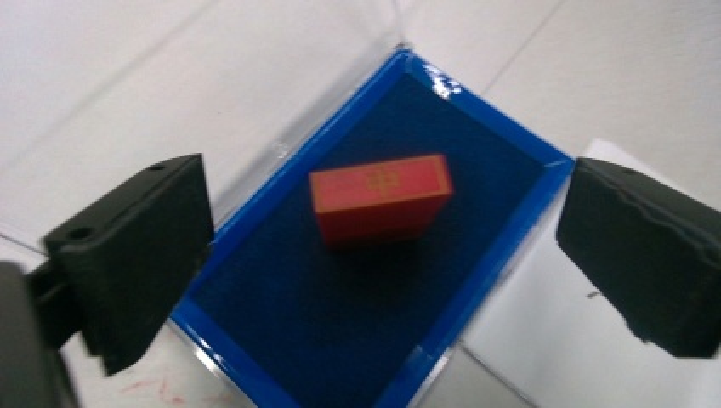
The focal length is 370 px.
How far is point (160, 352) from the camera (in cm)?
12.8
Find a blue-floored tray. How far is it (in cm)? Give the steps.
Location: (327, 327)
Edge pixels: (271, 180), (467, 319)
Apparent span = √((467 − 271)² + (319 − 180)²) = 240 px
Physical span ≈ 8.0 cm
Depth = focal length × physical span ÷ apparent span = 370 × 8.0 ÷ 240 = 12.3 cm
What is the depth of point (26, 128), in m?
0.157
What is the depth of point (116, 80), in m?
0.165
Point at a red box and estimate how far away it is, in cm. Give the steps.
Location: (380, 199)
Edge pixels: (314, 212), (450, 192)
Apparent span = √((450 − 314)² + (212 − 192)²) = 137 px
Physical span ≈ 3.5 cm
Depth = focal length × physical span ÷ apparent span = 370 × 3.5 ÷ 137 = 9.5 cm
